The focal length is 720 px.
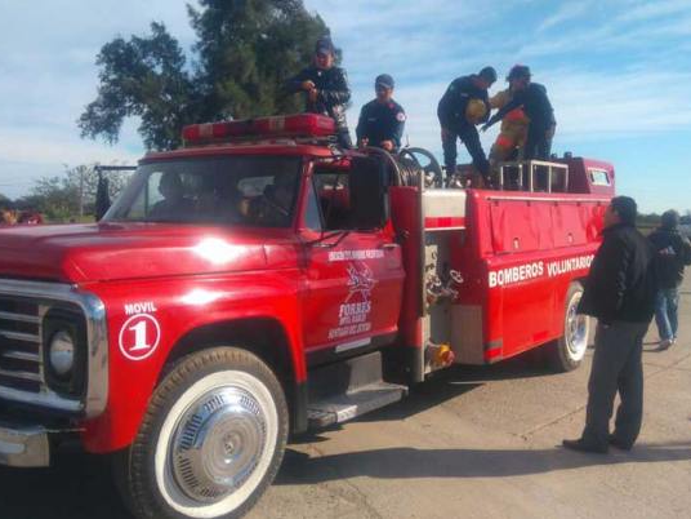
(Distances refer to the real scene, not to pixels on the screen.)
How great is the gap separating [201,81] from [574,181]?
23.2 metres

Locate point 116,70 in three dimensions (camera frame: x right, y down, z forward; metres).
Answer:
(-9.21, -7.62, 29.71)

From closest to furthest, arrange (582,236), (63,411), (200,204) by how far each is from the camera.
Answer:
1. (63,411)
2. (200,204)
3. (582,236)

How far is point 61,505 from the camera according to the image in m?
4.24

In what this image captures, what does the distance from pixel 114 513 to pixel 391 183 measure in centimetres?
292

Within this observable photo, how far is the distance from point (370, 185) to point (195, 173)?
4.45 ft

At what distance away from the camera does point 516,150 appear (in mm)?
8786

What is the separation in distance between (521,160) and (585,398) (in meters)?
2.85

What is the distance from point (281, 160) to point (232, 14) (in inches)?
1019

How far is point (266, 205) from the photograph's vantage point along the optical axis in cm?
473

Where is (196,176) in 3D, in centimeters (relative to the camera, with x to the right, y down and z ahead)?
(-103, -58, 508)

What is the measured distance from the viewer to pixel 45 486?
4.54 meters

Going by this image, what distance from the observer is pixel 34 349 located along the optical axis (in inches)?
136

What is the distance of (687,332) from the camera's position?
1037 centimetres

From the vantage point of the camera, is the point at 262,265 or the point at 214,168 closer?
the point at 262,265

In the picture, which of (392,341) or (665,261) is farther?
(665,261)

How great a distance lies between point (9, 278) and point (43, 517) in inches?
57.3

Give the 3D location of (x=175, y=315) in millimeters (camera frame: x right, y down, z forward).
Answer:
(-822, 273, 3566)

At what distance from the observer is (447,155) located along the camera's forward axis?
334 inches

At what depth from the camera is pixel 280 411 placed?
418 cm

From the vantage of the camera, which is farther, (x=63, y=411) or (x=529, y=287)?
(x=529, y=287)

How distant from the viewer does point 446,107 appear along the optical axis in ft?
27.4

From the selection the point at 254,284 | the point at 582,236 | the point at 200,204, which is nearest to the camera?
the point at 254,284
